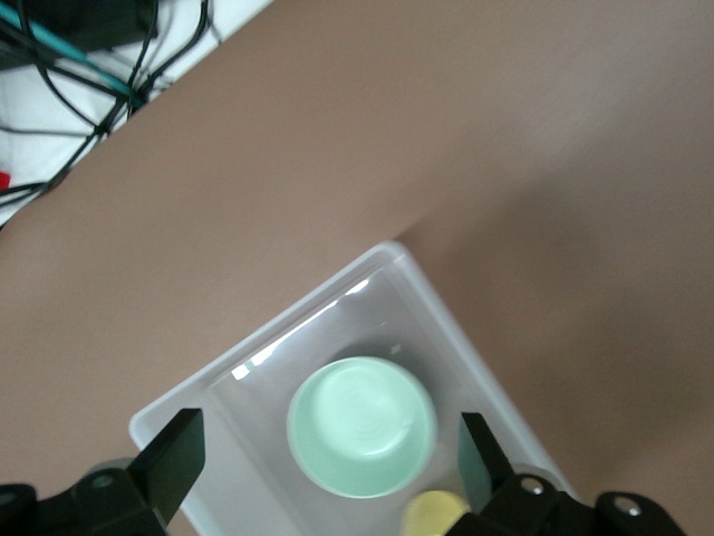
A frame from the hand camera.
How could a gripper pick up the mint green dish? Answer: Pinch it by the rim
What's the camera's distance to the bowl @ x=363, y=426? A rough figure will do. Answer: 0.41 m.
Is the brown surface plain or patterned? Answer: Plain, with no pattern
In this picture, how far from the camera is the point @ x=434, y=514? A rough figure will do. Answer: 0.40 m.
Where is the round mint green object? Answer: In the translucent plastic bin
